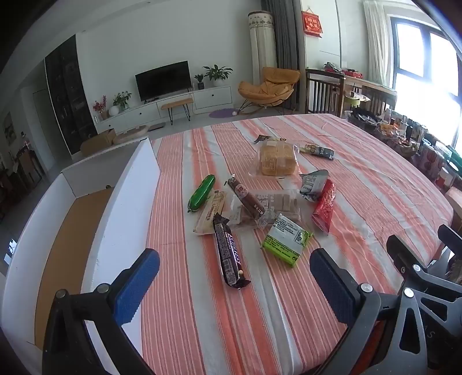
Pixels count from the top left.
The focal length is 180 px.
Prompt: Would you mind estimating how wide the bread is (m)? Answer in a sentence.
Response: I'd say 0.074 m.

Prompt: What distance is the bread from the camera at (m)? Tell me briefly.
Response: Approximately 0.331 m.

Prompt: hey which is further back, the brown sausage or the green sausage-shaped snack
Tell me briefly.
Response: The green sausage-shaped snack.

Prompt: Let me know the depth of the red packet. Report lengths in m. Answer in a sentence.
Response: Its depth is about 0.247 m.

